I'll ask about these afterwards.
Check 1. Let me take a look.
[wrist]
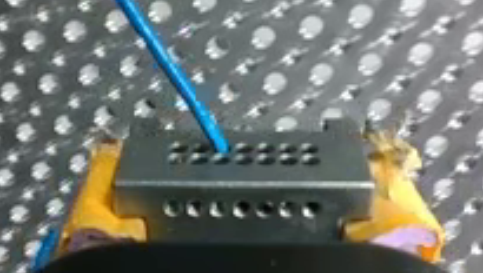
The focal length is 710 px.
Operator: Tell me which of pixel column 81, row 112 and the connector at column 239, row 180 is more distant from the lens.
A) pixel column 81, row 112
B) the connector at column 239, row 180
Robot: A
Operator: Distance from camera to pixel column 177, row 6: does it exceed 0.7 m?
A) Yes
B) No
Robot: B
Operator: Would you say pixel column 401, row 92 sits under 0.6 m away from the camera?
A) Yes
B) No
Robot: A
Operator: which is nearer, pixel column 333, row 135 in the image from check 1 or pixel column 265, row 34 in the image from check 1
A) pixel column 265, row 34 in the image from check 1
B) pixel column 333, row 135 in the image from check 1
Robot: B
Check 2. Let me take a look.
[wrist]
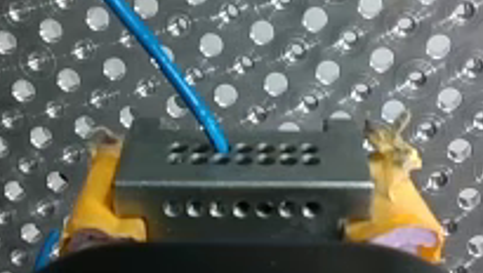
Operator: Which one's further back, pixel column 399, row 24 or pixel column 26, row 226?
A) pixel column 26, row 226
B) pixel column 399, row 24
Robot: A
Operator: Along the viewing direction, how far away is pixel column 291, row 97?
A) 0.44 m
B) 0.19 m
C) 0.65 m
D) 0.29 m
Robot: D
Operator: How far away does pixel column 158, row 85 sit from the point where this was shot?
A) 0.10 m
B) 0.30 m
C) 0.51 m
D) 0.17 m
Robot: B
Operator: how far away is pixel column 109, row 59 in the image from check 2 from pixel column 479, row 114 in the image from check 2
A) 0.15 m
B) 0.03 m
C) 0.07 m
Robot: A
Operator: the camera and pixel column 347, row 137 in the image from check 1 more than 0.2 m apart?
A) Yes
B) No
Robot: B
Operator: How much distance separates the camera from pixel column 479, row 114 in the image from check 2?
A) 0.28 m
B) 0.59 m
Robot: A
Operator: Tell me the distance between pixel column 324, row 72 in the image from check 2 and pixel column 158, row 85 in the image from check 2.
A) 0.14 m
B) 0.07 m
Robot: B
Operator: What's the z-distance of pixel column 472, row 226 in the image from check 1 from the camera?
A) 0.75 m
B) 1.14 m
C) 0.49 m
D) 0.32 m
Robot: D
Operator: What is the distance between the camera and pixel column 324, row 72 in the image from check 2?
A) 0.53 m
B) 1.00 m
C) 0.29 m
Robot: C
